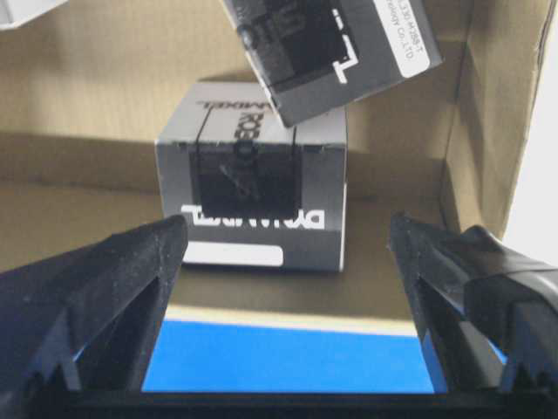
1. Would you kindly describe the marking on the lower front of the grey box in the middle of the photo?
It has white capital lettering that appears upside down, with a plain white strip beside it.
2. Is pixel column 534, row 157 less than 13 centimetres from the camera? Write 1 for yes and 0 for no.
0
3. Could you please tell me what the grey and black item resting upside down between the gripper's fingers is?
A small Dynamixel product box
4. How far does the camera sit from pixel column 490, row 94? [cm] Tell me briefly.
17.3 centimetres from the camera.
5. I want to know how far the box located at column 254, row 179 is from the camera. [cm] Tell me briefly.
Approximately 17.6 centimetres.
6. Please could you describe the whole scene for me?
A dark gripper reaches in from the bottom of the view towards a grey and black box lying in a brown cardboard container. Another similar dark box with a white label is above it, and part of a white object shows in the top left corner. A bright blue surface is visible along the bottom, outside the cardboard.
